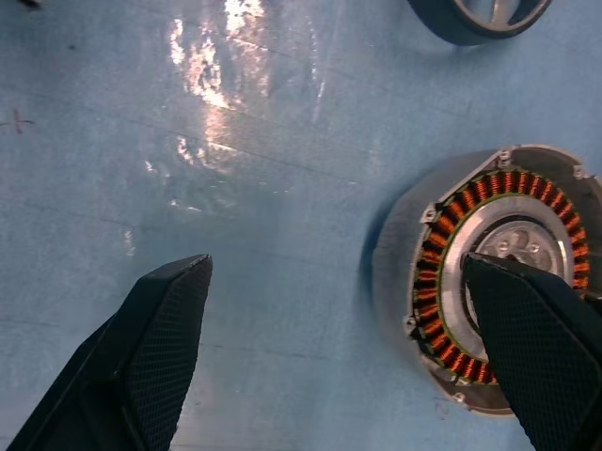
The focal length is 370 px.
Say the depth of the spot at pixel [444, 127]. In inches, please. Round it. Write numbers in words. six inches
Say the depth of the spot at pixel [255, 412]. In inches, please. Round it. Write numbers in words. six inches
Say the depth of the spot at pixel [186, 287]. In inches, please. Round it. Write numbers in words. three inches
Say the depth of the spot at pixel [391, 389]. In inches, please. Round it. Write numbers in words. seven inches
